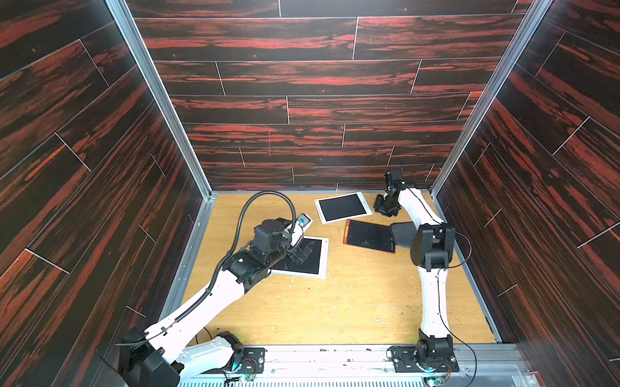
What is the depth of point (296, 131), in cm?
97.7
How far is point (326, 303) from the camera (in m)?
0.865
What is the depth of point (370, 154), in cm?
106.1
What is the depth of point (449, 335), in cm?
65.9
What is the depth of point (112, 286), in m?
0.671
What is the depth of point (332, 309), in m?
0.859
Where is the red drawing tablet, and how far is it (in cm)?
(359, 234), 107.3 cm
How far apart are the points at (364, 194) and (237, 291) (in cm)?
86.5
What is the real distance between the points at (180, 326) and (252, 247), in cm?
21.1
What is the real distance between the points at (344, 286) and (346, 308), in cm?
8.2
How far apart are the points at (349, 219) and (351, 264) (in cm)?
23.7
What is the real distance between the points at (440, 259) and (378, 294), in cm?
32.1
